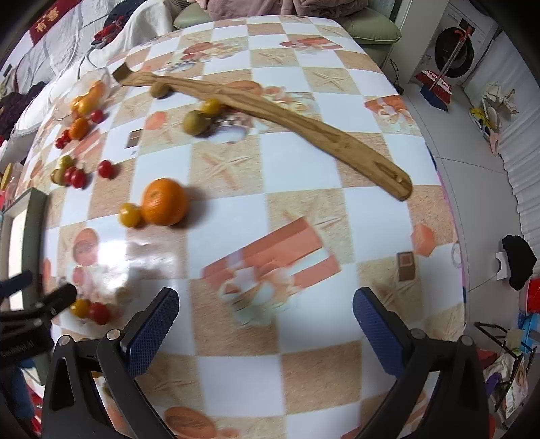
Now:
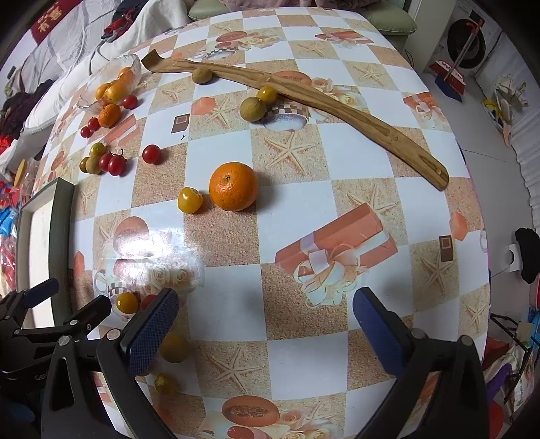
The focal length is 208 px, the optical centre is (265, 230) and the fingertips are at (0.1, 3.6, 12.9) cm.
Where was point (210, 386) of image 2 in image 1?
[151, 393]
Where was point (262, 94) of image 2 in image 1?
[205, 107]
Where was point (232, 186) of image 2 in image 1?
[158, 202]
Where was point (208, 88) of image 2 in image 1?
[163, 102]
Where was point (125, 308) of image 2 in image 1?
[80, 314]
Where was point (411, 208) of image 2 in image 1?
[361, 221]
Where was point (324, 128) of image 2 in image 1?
[266, 139]
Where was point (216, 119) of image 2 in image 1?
[164, 133]
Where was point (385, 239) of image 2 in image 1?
[325, 257]
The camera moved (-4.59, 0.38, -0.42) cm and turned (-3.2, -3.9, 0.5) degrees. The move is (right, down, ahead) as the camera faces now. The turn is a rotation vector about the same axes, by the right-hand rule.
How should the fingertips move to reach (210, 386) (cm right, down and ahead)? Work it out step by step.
In image 1: (151, 393)
Lens distortion: too large to triangulate
Depth by eye ≈ 14.5 cm
Right of the camera ≈ -4.9 cm
Down from the camera ≈ 14.1 cm
Offset = (right, down, depth) − fingertips = (-4.9, 14.1, 14.5) − (0.1, 3.6, 12.9) = (-5.0, 10.5, 1.6) cm
Between the fingers? no
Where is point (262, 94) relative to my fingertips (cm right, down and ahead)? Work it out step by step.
In image 1: (205, 107)
Lens distortion: too large to triangulate
Depth by eye ≈ 17.6 cm
Right of the camera ≈ -0.3 cm
Down from the camera ≈ -13.6 cm
Offset = (right, down, depth) − fingertips = (-0.3, -13.6, 17.6) − (0.1, 3.6, 12.9) = (-0.4, -17.2, 4.7) cm
Between the fingers? no
